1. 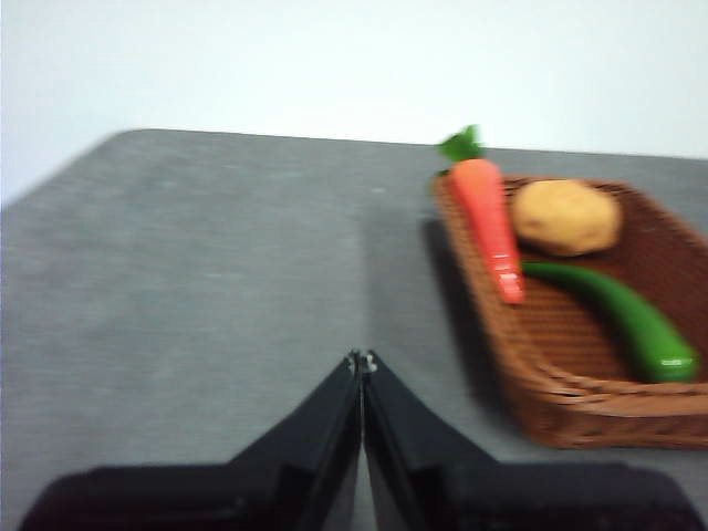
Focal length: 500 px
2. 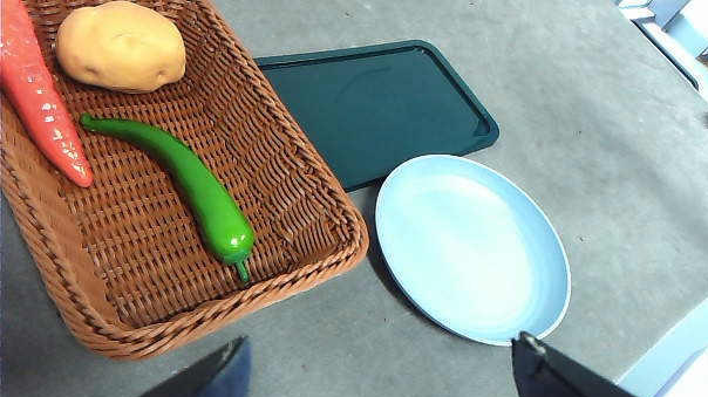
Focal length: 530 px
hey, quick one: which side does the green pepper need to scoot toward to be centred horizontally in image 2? right
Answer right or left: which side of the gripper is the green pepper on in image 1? right
